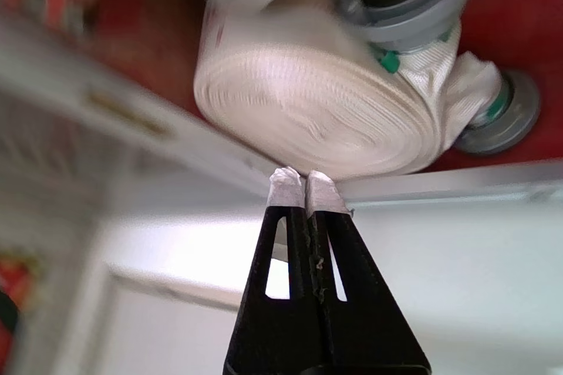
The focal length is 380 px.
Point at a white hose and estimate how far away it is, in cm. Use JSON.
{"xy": [296, 91], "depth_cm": 33.0}
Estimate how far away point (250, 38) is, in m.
0.317
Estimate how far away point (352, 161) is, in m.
0.457
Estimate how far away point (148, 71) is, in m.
0.369
